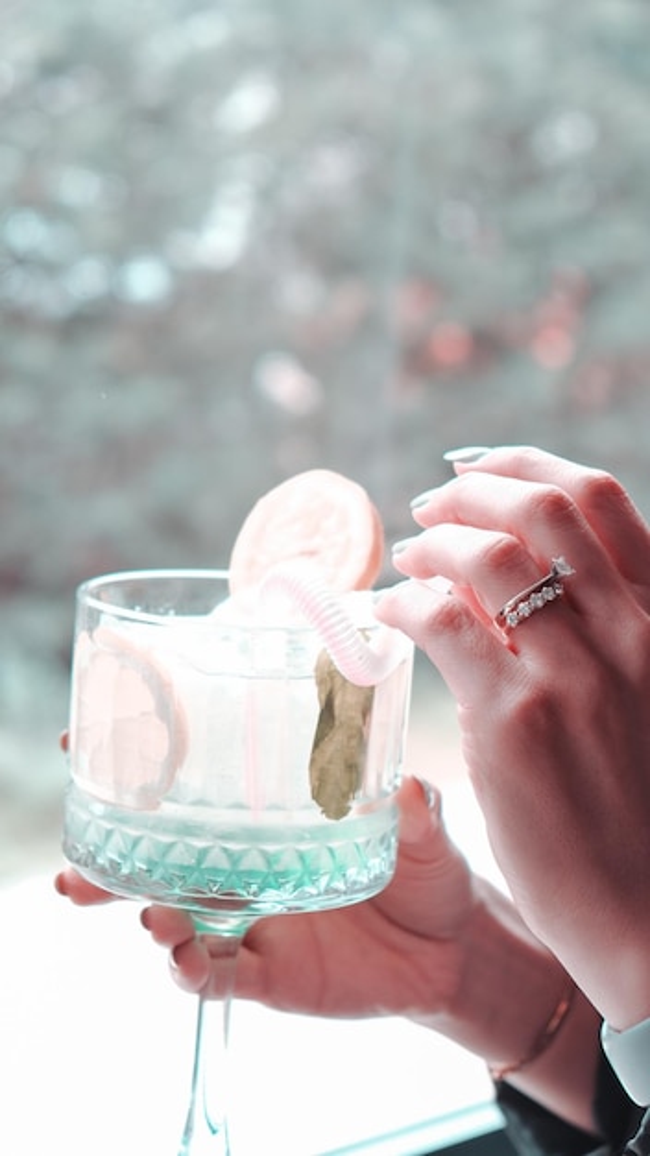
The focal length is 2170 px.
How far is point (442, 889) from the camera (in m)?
0.702
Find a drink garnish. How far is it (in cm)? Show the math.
Position in the image: (124, 721)
Edges: (106, 626), (143, 807)
Size in pixels = sqrt((143 - 106)^2 + (807 - 626)^2) = 185 px
Actual size ≈ 4.8 cm
Distance from the camera = focal length * actual size / size in pixels = 2170 * 4.8 / 185 = 56.3 cm
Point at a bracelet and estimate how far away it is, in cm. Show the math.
Position in the image: (540, 1040)
Edges: (497, 1081), (575, 987)
Size in pixels = sqrt((575 - 497)^2 + (1081 - 987)^2) = 122 px
Actual size ≈ 4.2 cm
Distance from the camera = focal length * actual size / size in pixels = 2170 * 4.2 / 122 = 74.7 cm
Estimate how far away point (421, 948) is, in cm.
71.7
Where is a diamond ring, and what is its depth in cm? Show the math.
Position in the image: (534, 595)
Edges: (499, 626), (571, 565)
Size in pixels = sqrt((571 - 499)^2 + (626 - 565)^2) = 94 px
Actual size ≈ 2.4 cm
Distance from the camera = focal length * actual size / size in pixels = 2170 * 2.4 / 94 = 55.4 cm
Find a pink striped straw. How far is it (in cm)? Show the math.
Position in the image: (335, 625)
Edges: (272, 569), (388, 674)
Size in pixels = sqrt((388 - 272)^2 + (674 - 569)^2) = 156 px
Actual size ≈ 4.0 cm
Distance from the camera = focal length * actual size / size in pixels = 2170 * 4.0 / 156 = 55.6 cm
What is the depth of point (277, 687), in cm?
55.8
